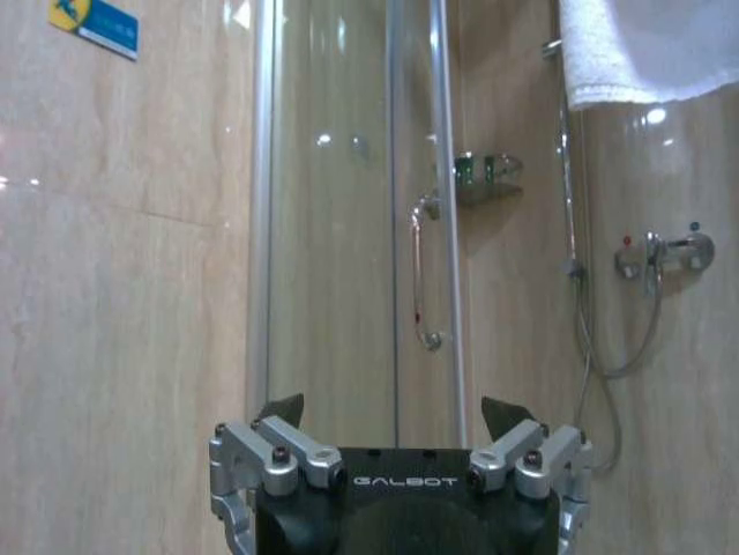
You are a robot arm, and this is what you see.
<question>Next, the distance between the spot at (83, 486) and the spot at (490, 139). In cm, please. No need to be exact. Leave out the unit.</question>
<answer>134</answer>
<question>Which one is farther, camera-wise: the spot at (35, 386) or the spot at (523, 22)?</question>
<answer>spot at (523, 22)</answer>
<question>Work out how far the spot at (662, 405) is from the camera's viewpoint. In cm, please. No need to be exact. Leave out the unit.</question>
<answer>97</answer>
<question>If I'm looking through this camera, how far away is the spot at (83, 486)? In cm, please. No need to be exact. Leave out the unit.</question>
<answer>58</answer>
<question>Estimate depth: the spot at (535, 59). In cm, please. No need to be exact. Leave out the unit.</question>
<answer>128</answer>
